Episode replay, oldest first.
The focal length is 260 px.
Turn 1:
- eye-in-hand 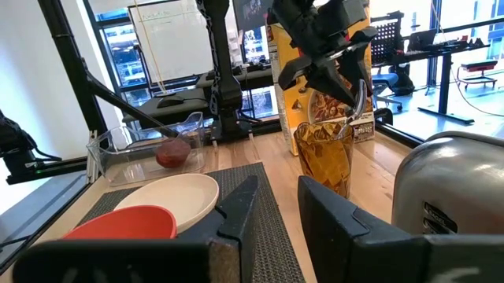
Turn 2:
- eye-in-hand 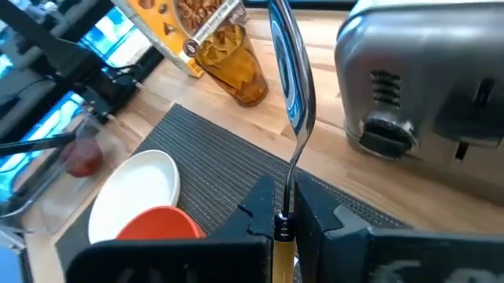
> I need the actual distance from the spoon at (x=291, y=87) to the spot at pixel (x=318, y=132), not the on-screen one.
27.9 cm
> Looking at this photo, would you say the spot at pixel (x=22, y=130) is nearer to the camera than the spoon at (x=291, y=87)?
no
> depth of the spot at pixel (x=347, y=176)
31.5 cm
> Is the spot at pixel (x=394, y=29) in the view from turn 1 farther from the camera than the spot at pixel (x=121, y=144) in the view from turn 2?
yes
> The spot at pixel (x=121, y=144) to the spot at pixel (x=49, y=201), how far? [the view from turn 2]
21.2 cm
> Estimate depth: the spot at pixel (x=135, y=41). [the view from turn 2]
82.6 cm
